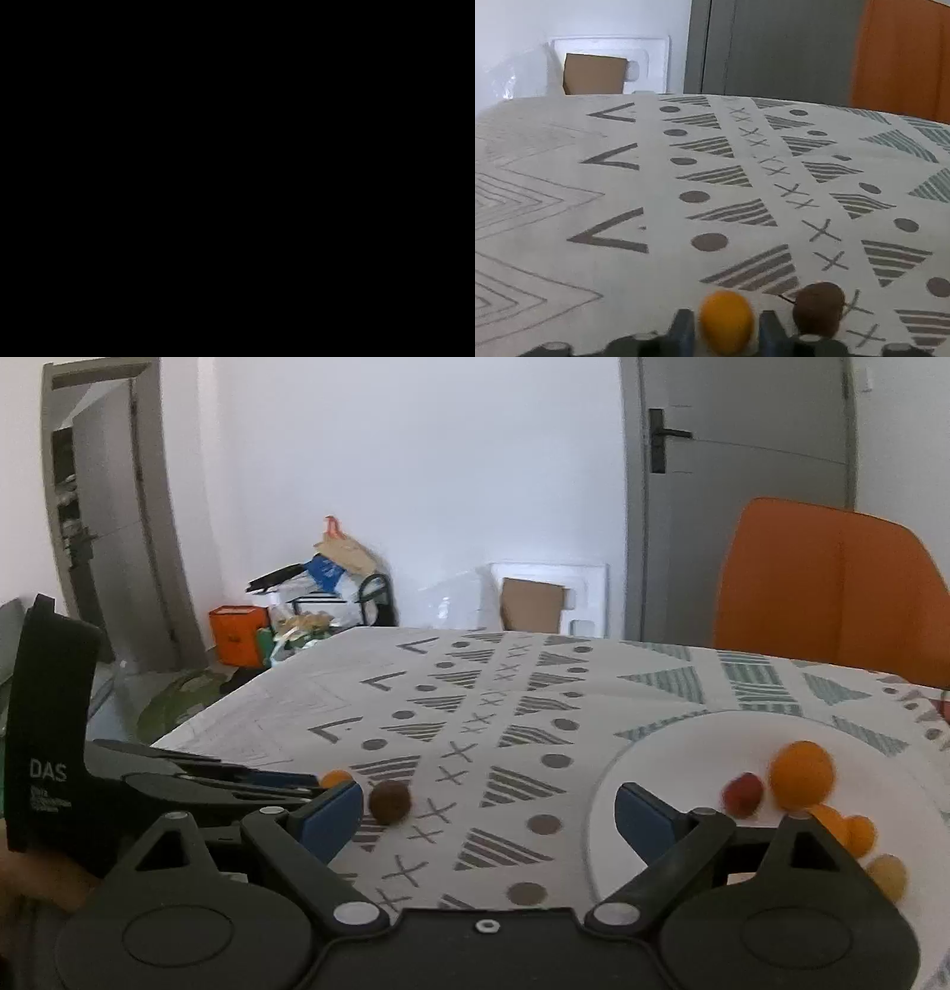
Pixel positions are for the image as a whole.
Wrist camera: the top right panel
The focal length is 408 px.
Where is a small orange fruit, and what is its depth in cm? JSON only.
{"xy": [726, 321], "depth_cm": 15.3}
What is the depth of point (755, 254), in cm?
20.8
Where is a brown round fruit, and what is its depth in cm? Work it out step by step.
Position in the image: (819, 308)
Endpoints: (792, 306), (843, 312)
Size in the image = √((843 - 792)² + (312 - 306)²) = 51 px
Actual size ≈ 2.3 cm
Depth = focal length × actual size / size in the image = 408 × 2.3 / 51 = 18.4 cm
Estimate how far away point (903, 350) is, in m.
0.094
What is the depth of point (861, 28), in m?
0.592
